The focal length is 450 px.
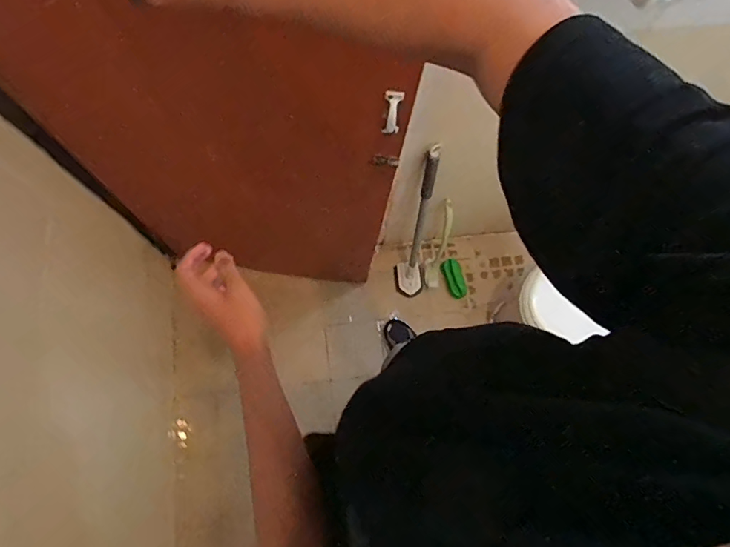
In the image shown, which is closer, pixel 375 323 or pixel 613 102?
pixel 613 102

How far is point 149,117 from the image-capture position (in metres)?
1.412

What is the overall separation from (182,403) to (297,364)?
43.5 centimetres

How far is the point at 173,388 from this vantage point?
1.568m

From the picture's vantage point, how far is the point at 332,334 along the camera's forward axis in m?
1.754

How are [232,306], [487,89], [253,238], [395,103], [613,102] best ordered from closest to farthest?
1. [613,102]
2. [487,89]
3. [232,306]
4. [395,103]
5. [253,238]

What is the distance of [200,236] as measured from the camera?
160.5 cm

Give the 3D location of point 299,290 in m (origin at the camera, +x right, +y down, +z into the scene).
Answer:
(-0.257, 0.069, 1.720)

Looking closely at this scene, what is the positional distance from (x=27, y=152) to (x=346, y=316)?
1.158 metres

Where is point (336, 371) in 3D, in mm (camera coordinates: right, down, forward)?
(-115, 388, 1750)

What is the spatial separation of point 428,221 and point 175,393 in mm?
1140

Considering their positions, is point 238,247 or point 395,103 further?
point 238,247

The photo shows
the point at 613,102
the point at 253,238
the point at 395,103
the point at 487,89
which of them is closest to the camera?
the point at 613,102

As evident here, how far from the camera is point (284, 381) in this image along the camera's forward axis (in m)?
1.653

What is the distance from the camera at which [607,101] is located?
0.286m

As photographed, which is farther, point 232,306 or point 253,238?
point 253,238

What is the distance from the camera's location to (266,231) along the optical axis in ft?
5.200

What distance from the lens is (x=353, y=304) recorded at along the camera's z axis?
1.770 metres

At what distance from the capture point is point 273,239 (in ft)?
5.236

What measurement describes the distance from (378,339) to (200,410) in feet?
2.359

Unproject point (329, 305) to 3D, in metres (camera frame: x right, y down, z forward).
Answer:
(-0.142, 0.129, 1.756)

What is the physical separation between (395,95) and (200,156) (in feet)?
3.215

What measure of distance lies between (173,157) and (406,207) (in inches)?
33.55
